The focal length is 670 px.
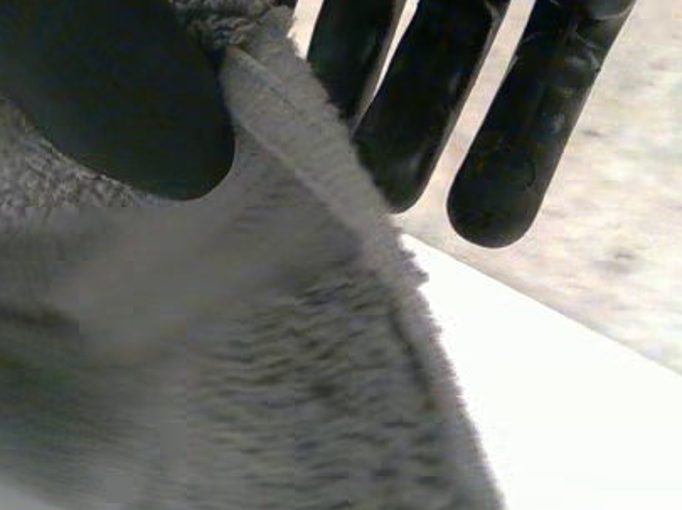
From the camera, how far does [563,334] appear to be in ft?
2.047

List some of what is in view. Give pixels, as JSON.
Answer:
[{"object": "towel", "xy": [261, 470]}]

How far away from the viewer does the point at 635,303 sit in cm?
63.6

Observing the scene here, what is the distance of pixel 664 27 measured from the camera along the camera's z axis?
591 millimetres

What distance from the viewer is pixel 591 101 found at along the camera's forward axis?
0.623m

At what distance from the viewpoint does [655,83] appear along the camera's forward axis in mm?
600

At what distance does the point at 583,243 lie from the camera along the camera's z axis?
64.6 cm

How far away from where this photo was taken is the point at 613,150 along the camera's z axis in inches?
24.52

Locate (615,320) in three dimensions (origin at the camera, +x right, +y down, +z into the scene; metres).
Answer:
(0.256, 0.061, 0.645)

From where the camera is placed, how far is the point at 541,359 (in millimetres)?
569

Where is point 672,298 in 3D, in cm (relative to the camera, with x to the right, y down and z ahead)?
(29.7, 3.9, 62.2)
